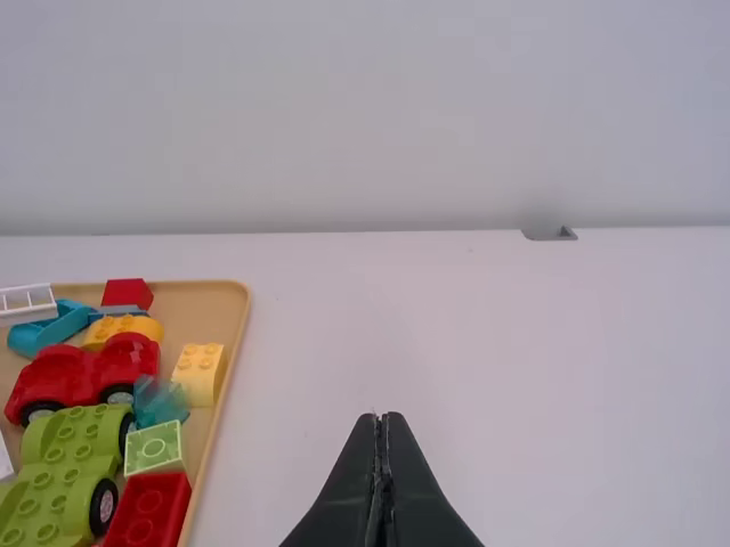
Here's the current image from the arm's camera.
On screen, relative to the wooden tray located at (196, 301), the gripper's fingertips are lower.
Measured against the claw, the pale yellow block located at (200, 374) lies left.
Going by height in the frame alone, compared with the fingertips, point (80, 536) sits lower.
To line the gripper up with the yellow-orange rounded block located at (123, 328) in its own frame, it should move 209 mm to the left and 127 mm down.
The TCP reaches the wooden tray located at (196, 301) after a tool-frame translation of 176 mm to the left, 140 mm down and 312 mm forward.
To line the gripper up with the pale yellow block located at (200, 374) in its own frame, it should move 131 mm to the left and 137 mm down.
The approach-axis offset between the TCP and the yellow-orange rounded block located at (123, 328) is 241 mm.
